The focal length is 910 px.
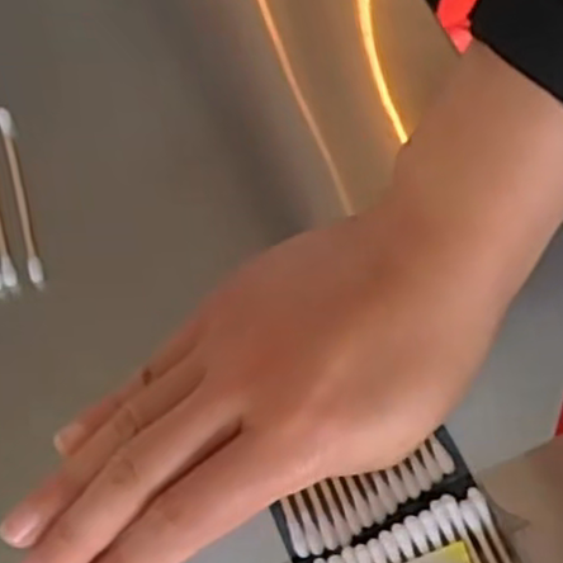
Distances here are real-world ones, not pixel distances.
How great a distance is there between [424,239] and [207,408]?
80 millimetres

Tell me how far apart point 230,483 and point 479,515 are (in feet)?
0.255

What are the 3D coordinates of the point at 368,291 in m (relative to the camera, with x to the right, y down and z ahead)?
(0.025, 0.003, 0.261)

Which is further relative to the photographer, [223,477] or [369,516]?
[369,516]

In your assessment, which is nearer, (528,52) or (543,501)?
(528,52)

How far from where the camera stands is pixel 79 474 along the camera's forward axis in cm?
26.7

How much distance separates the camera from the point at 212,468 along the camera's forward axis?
0.249 metres

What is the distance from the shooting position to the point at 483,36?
0.259 meters

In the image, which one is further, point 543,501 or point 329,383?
point 543,501

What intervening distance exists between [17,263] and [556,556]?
20.2 centimetres

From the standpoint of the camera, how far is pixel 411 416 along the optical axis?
0.846 ft

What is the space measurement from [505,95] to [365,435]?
102 millimetres

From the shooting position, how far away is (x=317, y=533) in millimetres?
273

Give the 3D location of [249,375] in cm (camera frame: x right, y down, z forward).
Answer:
(-0.9, 2.7, 25.7)

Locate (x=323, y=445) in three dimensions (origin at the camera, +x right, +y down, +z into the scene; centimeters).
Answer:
(1.2, 4.5, 24.6)

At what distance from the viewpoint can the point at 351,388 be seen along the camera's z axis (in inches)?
9.83

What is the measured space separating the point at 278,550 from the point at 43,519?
70 millimetres

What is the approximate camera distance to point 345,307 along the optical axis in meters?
0.260

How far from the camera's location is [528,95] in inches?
9.75

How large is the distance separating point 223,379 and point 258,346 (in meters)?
0.014

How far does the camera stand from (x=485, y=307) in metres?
0.269
